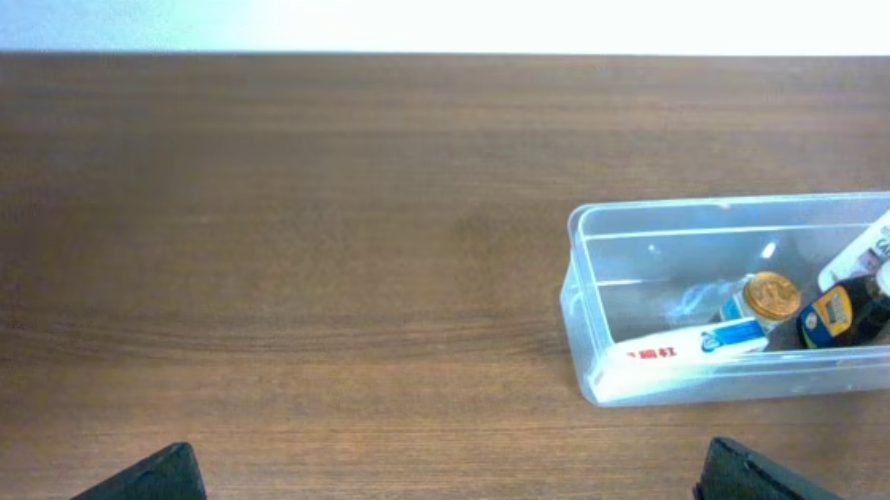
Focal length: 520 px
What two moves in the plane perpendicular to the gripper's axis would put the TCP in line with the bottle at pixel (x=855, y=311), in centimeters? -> 29.3 to the right, 10.9 down
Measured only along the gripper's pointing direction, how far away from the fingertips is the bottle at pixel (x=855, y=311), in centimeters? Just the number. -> 25.8
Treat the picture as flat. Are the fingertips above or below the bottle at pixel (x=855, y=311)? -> below
